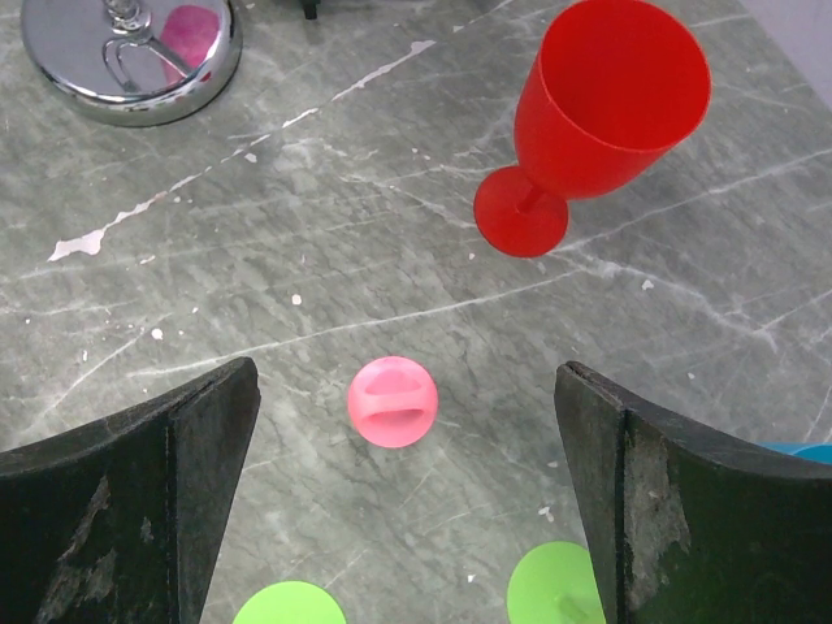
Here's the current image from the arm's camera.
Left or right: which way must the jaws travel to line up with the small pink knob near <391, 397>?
Left.
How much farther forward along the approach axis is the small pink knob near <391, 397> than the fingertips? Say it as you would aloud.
Three centimetres.
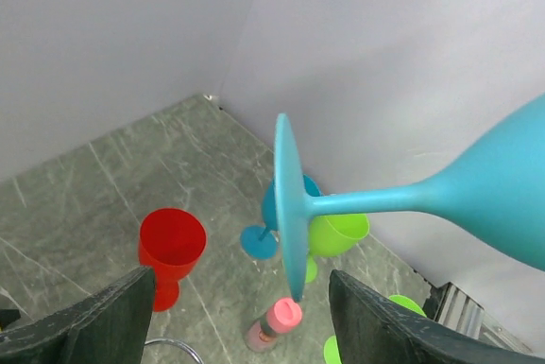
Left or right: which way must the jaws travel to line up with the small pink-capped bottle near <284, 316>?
Right.
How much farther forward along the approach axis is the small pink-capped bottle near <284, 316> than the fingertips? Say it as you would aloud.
Fifteen centimetres.
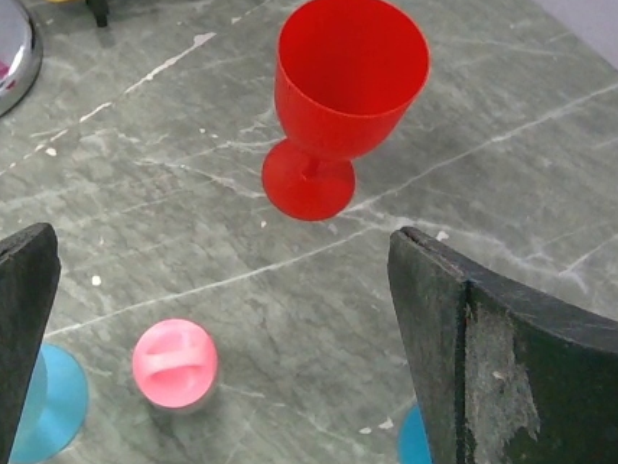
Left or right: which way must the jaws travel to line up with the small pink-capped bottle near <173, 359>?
Left.
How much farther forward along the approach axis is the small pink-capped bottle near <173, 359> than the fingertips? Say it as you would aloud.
Two centimetres.
